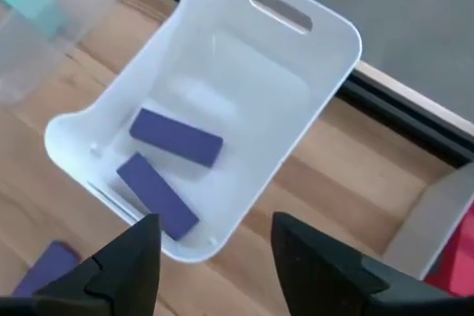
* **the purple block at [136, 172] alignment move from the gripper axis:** 0.053 meters left, 0.044 meters down
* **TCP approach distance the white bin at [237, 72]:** 0.223 meters
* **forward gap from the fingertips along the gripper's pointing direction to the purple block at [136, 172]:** 0.162 meters
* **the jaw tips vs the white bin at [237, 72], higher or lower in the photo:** lower
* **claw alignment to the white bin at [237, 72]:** 0.033 meters right, 0.029 meters up
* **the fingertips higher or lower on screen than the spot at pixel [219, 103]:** lower
